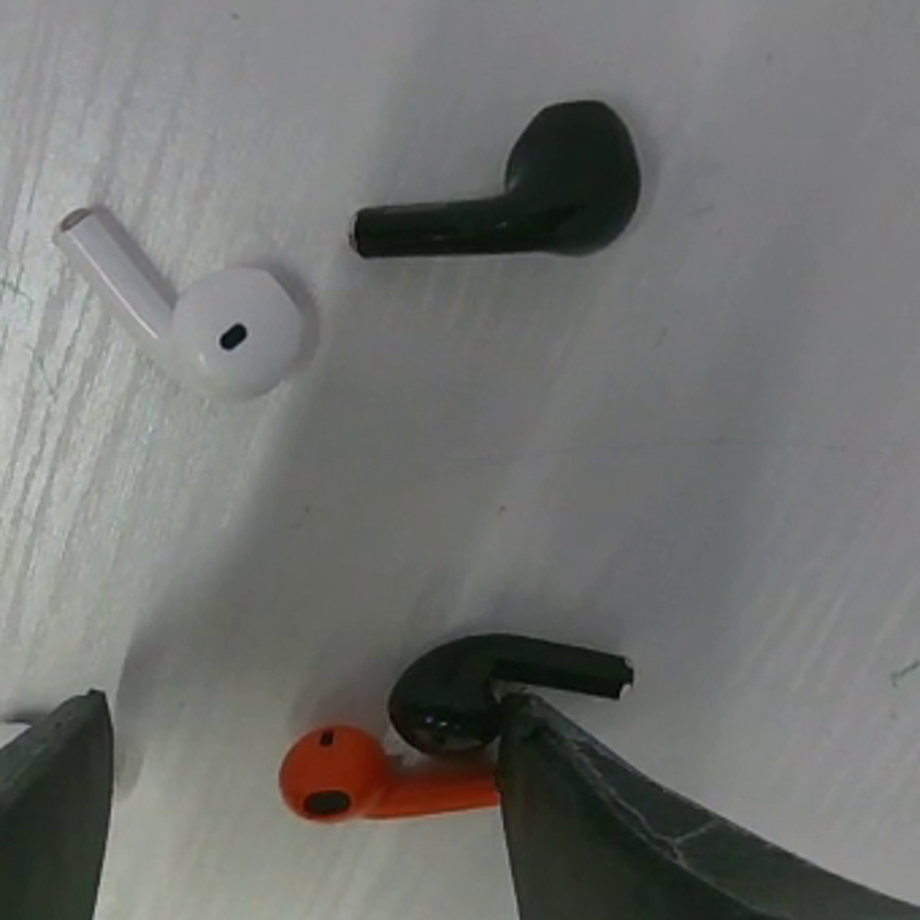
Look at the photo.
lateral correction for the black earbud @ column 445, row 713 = Right
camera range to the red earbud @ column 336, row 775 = 148mm
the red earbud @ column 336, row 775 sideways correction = 5mm to the right
